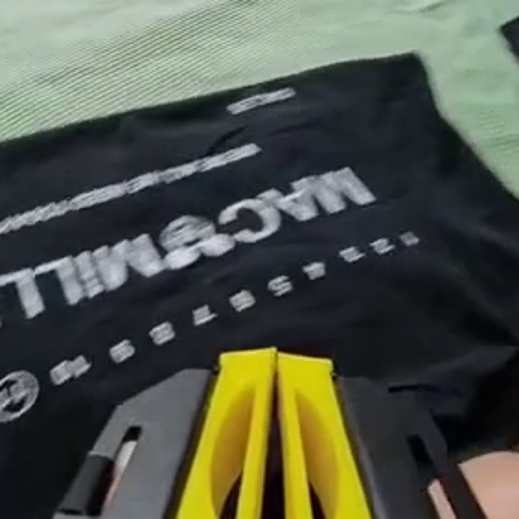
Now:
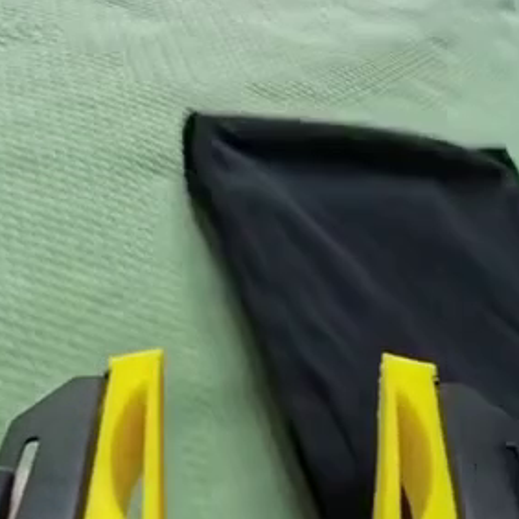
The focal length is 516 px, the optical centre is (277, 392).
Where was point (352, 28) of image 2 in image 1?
[148, 16]
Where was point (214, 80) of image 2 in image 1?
[9, 84]
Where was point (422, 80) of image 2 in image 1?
[209, 35]
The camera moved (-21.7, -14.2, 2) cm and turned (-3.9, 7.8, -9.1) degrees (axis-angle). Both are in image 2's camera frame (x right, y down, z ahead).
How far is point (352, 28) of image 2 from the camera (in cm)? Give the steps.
Match in image 1: (148, 16)
Lens distortion: too large to triangulate
Estimated depth ≈ 43.2 cm
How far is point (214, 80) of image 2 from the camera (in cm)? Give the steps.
Match in image 1: (9, 84)
Lens distortion: too large to triangulate
Estimated depth ≈ 33.6 cm
